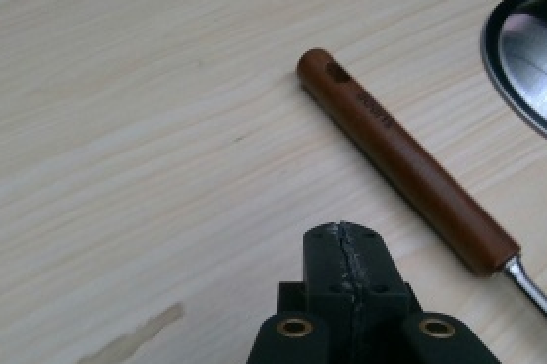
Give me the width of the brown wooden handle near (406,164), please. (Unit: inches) 0.8 in, roughly.
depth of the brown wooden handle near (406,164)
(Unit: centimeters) That's 17.0 cm.
